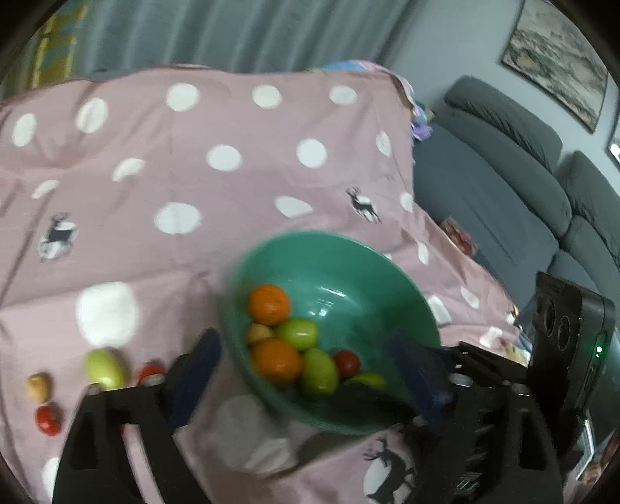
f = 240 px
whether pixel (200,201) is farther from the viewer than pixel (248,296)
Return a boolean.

true

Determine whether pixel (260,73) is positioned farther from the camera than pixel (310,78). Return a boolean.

true

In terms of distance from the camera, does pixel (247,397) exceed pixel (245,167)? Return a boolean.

false

